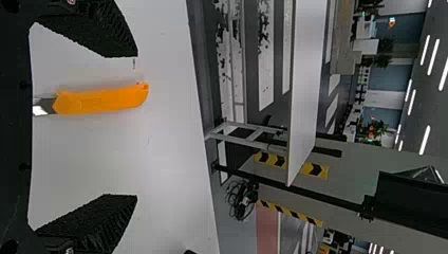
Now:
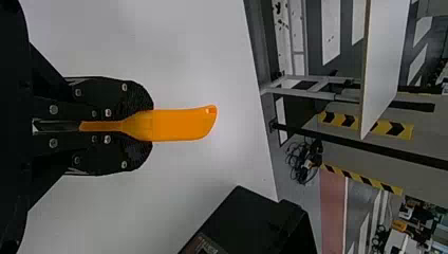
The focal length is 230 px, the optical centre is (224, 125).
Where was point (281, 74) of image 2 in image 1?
[223, 120]
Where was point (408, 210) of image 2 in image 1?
[330, 235]
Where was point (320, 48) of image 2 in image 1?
[257, 96]
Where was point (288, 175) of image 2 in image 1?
[228, 212]
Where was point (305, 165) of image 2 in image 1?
[243, 202]
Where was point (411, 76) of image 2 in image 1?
[328, 118]
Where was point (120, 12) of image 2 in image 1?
[108, 133]
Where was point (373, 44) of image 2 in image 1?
[295, 112]
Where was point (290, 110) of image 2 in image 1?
[230, 153]
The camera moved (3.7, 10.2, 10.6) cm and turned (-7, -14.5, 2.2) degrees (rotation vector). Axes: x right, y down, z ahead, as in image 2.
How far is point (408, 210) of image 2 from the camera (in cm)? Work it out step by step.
Match in image 1: (330, 235)
Lens distortion: small
With the camera's turn undone = (330, 235) rotated by (7, 14.5, -2.2) degrees = (408, 212)
Disparity in y = 212 − 210 = 2 px, too small to triangulate
Depth by eye ≈ 859.4 cm
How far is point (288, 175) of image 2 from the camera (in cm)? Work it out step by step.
Match in image 1: (228, 212)
Lens distortion: small
With the camera's turn undone = (228, 212) rotated by (7, 14.5, -2.2) degrees = (289, 182)
Disparity in y = 182 − 175 = 7 px, too small to triangulate
Depth by eye ≈ 222.6 cm
